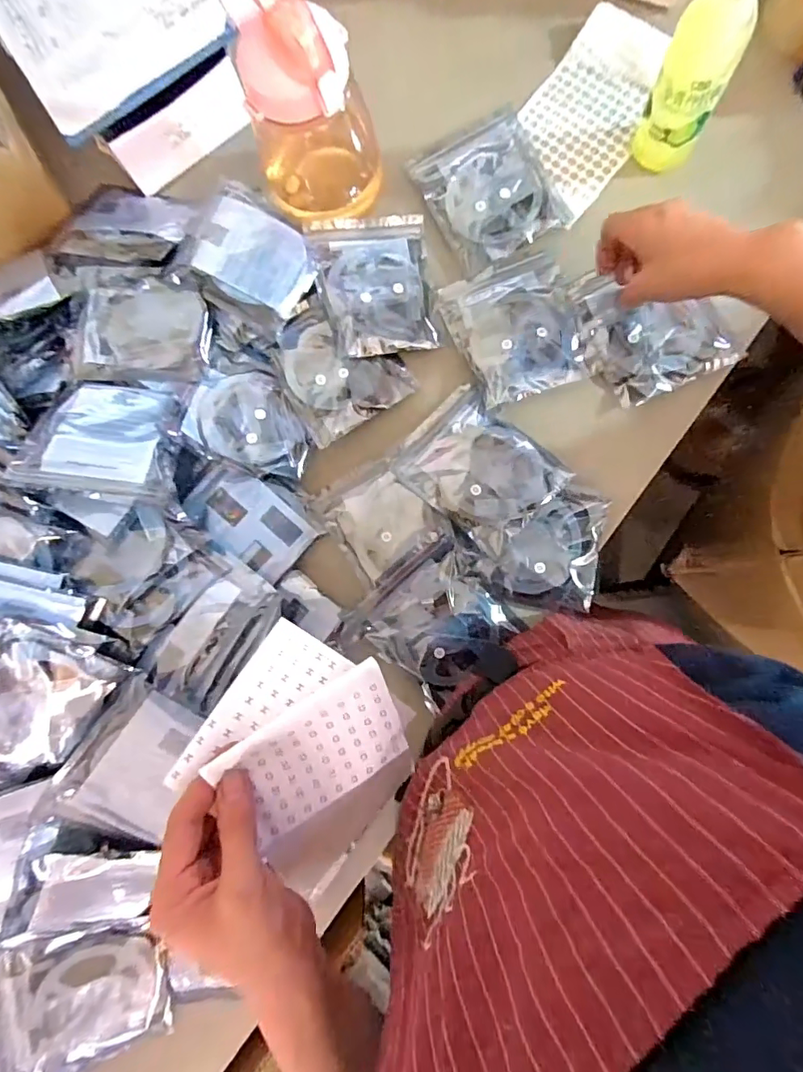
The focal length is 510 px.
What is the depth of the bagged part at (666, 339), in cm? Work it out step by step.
Edge pixels: (578, 350), (742, 350)
True span ~ 16.4 cm
Span in the image = 742 - 578 = 164 px
Depth = focal length * true span / span in the image = 510 * 16.4 / 164 = 51.0 cm
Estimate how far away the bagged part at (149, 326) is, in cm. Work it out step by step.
Edge pixels: (73, 335), (211, 335)
True span ~ 14.1 cm
Span in the image = 211 - 73 = 138 px
Depth = focal length * true span / span in the image = 510 * 14.1 / 138 = 52.1 cm
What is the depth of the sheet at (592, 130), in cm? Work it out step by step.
Edge pixels: (667, 34), (549, 193)
True span ~ 21.1 cm
Span in the image = sqrt((667 - 549)**2 + (193 - 34)**2) = 198 px
Depth = focal length * true span / span in the image = 510 * 21.1 / 198 = 54.3 cm
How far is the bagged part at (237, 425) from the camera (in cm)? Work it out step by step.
Edge pixels: (191, 398), (309, 441)
True span ~ 12.9 cm
Span in the image = sqrt((309 - 191)**2 + (441 - 398)**2) = 126 px
Depth = focal length * true span / span in the image = 510 * 12.9 / 126 = 52.2 cm
